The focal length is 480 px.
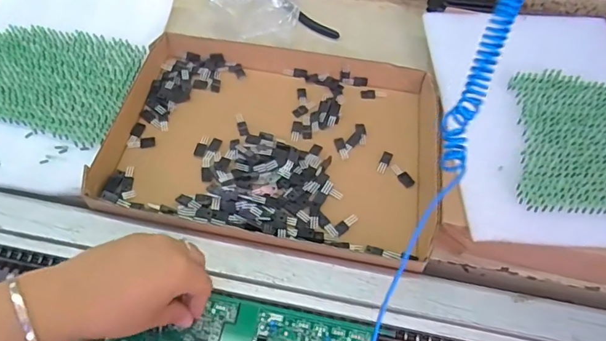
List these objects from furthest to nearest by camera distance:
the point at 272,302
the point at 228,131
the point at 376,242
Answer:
1. the point at 228,131
2. the point at 376,242
3. the point at 272,302

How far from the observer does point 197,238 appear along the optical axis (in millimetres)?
423

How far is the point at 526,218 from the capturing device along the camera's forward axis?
1.451 feet

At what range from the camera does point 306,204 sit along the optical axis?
46.5 centimetres

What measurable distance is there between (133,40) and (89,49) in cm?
6.1

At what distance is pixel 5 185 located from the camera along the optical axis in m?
0.444

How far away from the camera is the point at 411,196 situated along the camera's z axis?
18.95 inches

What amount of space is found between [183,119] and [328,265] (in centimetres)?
22.5

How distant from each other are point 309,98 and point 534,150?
0.232 metres

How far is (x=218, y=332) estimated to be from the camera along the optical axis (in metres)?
0.387

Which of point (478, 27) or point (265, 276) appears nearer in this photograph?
point (265, 276)

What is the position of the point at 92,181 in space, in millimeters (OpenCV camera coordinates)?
(-194, 10, 436)

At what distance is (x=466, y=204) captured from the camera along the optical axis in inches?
17.81

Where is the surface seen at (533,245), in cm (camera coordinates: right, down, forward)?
(19.9, 6.5, 44.0)

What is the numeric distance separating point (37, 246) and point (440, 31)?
0.483 meters

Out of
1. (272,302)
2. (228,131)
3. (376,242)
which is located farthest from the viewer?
(228,131)

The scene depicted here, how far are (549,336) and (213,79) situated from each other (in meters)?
0.406

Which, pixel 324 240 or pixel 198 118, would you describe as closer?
pixel 324 240

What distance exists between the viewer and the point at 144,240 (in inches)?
13.33

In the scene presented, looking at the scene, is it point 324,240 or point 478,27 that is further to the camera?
point 478,27

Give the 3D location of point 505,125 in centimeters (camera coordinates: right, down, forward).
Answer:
(20.2, -4.6, 49.9)

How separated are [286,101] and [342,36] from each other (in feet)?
0.449

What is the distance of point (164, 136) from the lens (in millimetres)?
502
